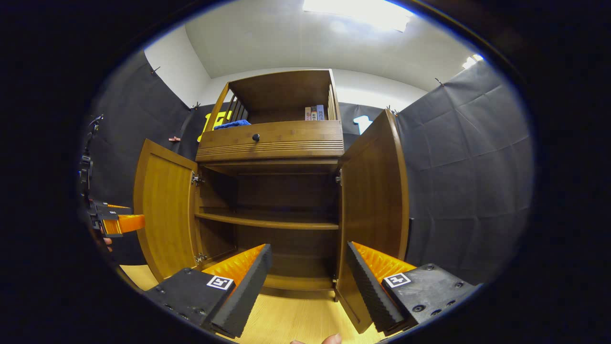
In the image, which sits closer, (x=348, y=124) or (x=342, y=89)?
(x=348, y=124)

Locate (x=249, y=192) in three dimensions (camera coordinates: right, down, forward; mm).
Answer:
(-318, 107, 802)

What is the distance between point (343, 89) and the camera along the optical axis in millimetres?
1646

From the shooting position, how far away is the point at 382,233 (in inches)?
7.87

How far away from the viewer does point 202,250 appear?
1.493 feet

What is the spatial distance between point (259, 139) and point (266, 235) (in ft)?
1.87

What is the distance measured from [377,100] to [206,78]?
2502 mm

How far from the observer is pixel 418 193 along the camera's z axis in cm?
89.5

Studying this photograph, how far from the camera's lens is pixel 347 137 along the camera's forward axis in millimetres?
1157

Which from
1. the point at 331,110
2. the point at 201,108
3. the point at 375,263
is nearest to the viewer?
the point at 375,263

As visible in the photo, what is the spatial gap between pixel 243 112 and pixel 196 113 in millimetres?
596

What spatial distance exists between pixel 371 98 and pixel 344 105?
2.042ft

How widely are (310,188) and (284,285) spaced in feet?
1.78

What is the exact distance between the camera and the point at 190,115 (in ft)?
3.31

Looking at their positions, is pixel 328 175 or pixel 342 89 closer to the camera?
pixel 328 175

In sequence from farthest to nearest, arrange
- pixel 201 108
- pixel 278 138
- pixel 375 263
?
1. pixel 201 108
2. pixel 278 138
3. pixel 375 263

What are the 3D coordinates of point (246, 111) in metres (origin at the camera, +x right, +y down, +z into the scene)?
(-0.443, -0.536, 0.966)

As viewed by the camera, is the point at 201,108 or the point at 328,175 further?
the point at 201,108

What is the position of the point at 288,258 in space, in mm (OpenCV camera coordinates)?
(-99, 512, 719)

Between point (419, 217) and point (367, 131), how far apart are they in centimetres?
99.6

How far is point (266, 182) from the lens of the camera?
2.668 feet

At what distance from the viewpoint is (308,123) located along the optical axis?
51.7 cm

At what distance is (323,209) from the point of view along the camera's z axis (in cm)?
76.8
